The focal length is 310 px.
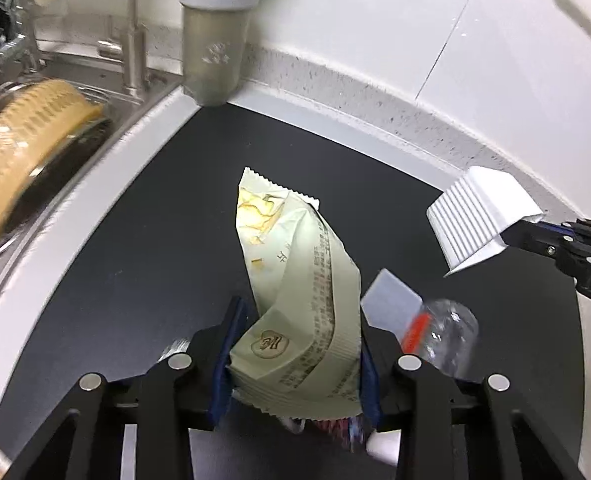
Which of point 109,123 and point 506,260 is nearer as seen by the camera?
point 109,123

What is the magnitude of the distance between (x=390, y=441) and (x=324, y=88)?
1.331 ft

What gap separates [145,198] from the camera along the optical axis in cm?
25.8

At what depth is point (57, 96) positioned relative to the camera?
8.25 inches

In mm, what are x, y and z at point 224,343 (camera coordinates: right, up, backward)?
(-22, -32, -88)

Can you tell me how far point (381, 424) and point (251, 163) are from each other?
0.934 ft

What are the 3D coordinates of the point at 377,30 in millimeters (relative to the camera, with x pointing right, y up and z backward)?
(103, 258, -304)

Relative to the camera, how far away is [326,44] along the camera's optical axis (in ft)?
1.113

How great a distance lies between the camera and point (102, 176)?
258 mm

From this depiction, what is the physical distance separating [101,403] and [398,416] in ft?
0.243

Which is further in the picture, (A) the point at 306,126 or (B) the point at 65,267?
(A) the point at 306,126

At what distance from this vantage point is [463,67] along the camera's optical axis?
300 mm

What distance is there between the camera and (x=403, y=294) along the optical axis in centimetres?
26.0

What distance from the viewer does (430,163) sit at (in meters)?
0.397

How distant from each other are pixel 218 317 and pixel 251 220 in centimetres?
12.5

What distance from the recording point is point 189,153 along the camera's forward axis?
0.982 ft

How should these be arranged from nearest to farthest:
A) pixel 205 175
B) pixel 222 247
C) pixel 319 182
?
pixel 222 247 < pixel 205 175 < pixel 319 182
